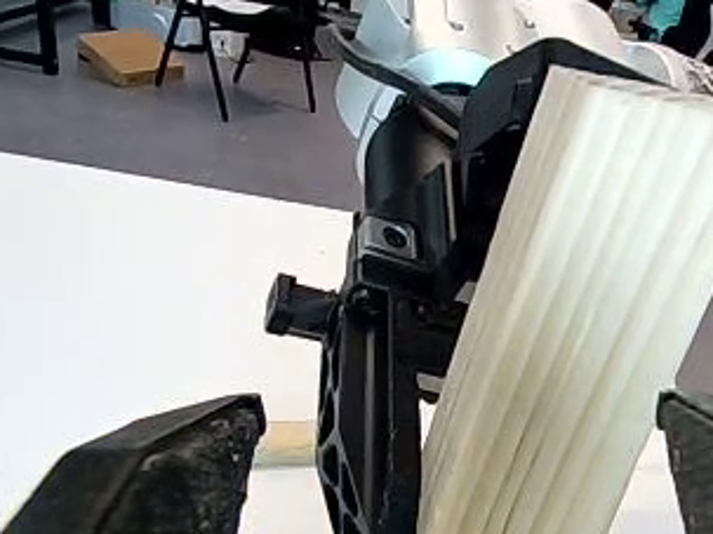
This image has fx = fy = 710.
<question>How much depth separates the leg at (561, 394) from the point at (340, 495)? Answer in a sentence.</question>
<answer>Measured from the camera, the point at (340, 495) sits behind the leg at (561, 394) by 2.6 cm.</answer>
<question>What distance is there between the leg at (561, 394) and the point at (194, 492)? Answer in a sentence.</question>
<answer>The point at (194, 492) lies at a distance from the leg at (561, 394) of about 6.9 cm.</answer>
<question>I need to know which is nearer the camera, the point at (568, 276) or the point at (194, 492). Answer in a sentence.</question>
<answer>Between the point at (568, 276) and the point at (194, 492), the one that comes first in depth is the point at (194, 492).</answer>
<question>What is the Euclidean distance between the point at (340, 495) and the point at (514, 532)? Answer in a sentence.</question>
<answer>In the real scene, the point at (340, 495) and the point at (514, 532) are separated by 4.0 cm, point to point.</answer>
<question>Of the two, the point at (450, 255) and the point at (514, 532), which is closest to the camera? Answer in a sentence.</question>
<answer>For the point at (450, 255) versus the point at (514, 532), closer to the camera is the point at (514, 532).</answer>
<question>camera to the point at (598, 471) distance pls
Answer in a sentence.</question>
<answer>The image puts the point at (598, 471) at a depth of 12.4 cm.</answer>
<question>Please tell me the depth of the point at (610, 339) as seen from the camera. Answer in a sentence.</question>
<answer>From the lens, the point at (610, 339) is about 12.1 cm away.</answer>
